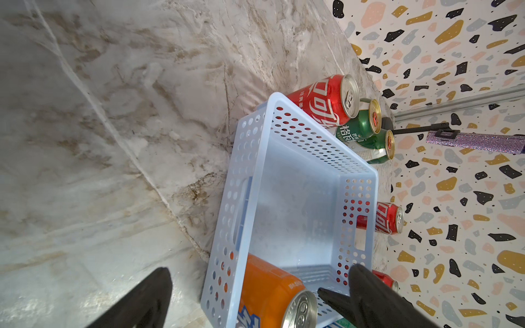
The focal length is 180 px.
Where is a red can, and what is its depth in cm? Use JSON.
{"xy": [329, 99], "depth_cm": 23.5}
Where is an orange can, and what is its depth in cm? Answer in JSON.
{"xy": [277, 302], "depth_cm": 16.4}
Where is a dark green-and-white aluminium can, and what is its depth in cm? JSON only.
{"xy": [374, 149], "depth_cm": 34.1}
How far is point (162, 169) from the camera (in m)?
0.20
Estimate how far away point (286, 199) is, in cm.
32.5
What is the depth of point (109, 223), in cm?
17.1
